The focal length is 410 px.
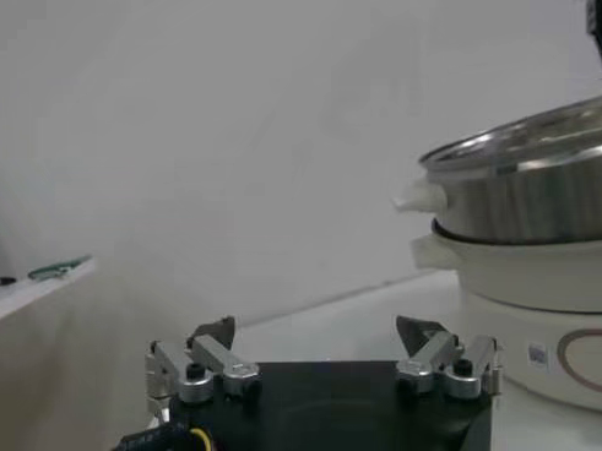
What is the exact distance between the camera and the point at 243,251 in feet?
2.429

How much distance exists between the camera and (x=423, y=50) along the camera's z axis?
65.9 centimetres

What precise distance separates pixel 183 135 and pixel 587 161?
23.66 inches

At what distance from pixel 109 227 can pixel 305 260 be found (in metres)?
0.370

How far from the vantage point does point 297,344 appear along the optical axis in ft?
2.024

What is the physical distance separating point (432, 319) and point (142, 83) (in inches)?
23.74

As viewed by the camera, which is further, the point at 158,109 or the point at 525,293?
the point at 158,109

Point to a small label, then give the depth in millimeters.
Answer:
(537, 357), 325 millimeters

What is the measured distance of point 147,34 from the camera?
0.677 m

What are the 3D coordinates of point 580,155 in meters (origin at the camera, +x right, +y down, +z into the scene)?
(0.182, -0.046, 0.267)

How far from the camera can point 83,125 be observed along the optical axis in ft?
2.333

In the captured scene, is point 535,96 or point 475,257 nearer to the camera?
point 475,257

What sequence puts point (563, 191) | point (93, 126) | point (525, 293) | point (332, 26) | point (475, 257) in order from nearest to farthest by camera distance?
point (563, 191)
point (525, 293)
point (475, 257)
point (332, 26)
point (93, 126)

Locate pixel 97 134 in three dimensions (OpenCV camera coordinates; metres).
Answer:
(-0.363, -0.163, 0.713)

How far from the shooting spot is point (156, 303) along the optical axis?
76.8 centimetres

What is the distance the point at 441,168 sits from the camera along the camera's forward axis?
360 millimetres

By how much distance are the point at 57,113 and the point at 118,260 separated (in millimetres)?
284

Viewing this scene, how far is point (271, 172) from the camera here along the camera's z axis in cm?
71.0
